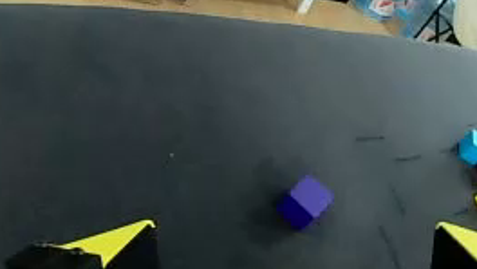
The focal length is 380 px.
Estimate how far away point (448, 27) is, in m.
1.985
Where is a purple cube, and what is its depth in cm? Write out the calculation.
Location: (309, 197)
Endpoints: (287, 220), (323, 184)
Apparent size = √((323 - 287)² + (220 - 184)²) = 51 px
True size ≈ 4.2 cm
Distance from the camera = focal length × true size / apparent size = 380 × 4.2 / 51 = 31.3 cm
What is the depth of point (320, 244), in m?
0.306
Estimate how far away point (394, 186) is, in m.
0.385
